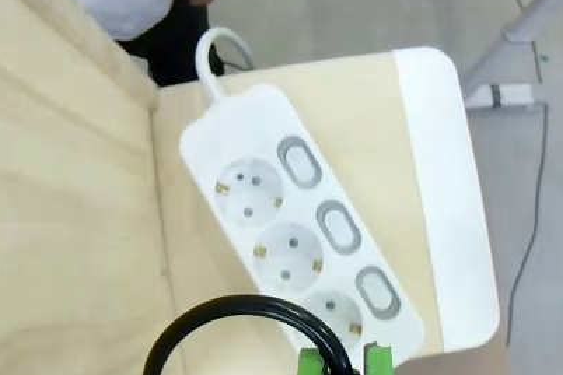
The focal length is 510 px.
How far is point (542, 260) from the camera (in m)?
1.332
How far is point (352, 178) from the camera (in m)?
0.325
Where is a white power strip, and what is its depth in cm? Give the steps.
Position in the image: (277, 199)
Edges: (246, 266), (350, 203)
Span in pixels = √((350 - 246)² + (266 - 203)²) = 122 px
Real span ≈ 6.8 cm
Distance from the camera = focal length · real span / span in pixels = 510 · 6.8 / 122 = 28.4 cm
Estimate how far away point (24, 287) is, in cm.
14.4
